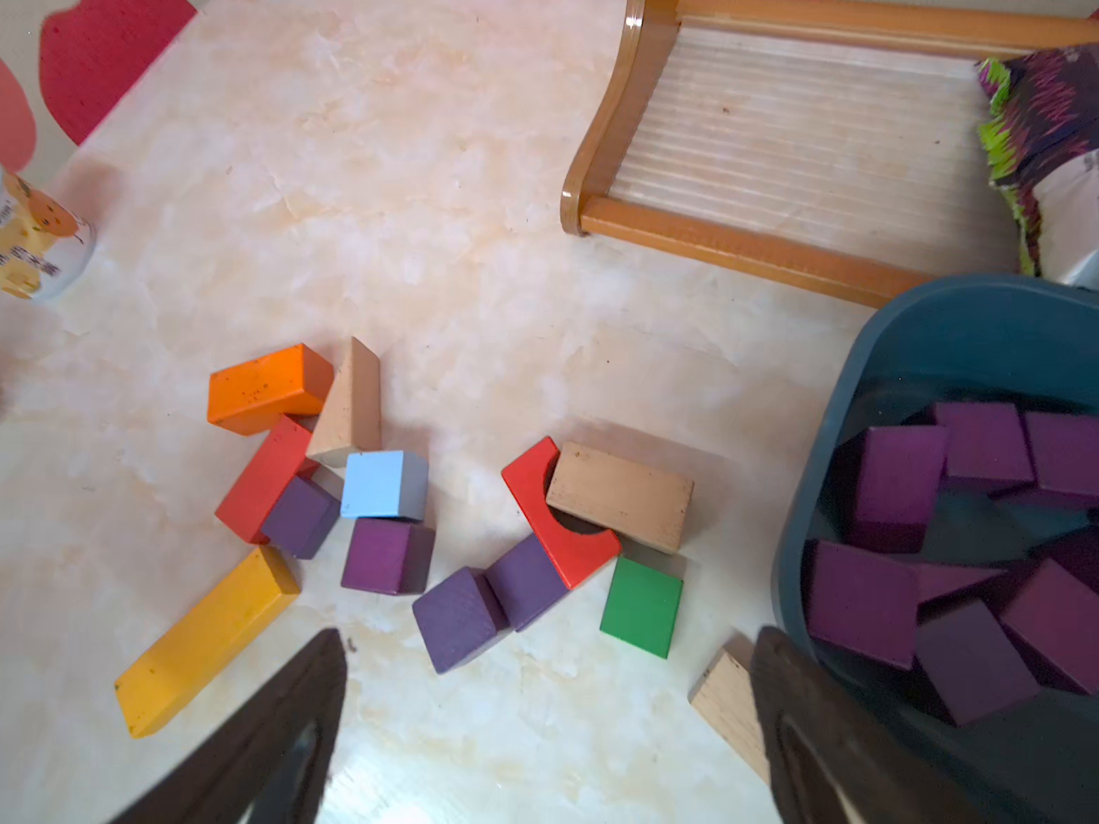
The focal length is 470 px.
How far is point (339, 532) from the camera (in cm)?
25.5
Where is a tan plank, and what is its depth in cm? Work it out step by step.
Pixel: (631, 497)
Endpoints: (554, 474), (684, 517)
Span in the image = √((684 − 554)² + (517 − 474)²) = 137 px
Actual span ≈ 5.9 cm
Depth = focal length × actual span / span in the image = 470 × 5.9 / 137 = 20.2 cm
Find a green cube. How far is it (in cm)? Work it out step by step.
Pixel: (640, 606)
Endpoints: (608, 598), (675, 615)
Span in the image = √((675 − 608)² + (615 − 598)²) = 69 px
Actual span ≈ 2.9 cm
Depth = focal length × actual span / span in the image = 470 × 2.9 / 69 = 19.8 cm
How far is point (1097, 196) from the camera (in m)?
0.18
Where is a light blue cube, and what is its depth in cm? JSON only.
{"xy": [387, 477], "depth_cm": 22.9}
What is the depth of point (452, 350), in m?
0.28
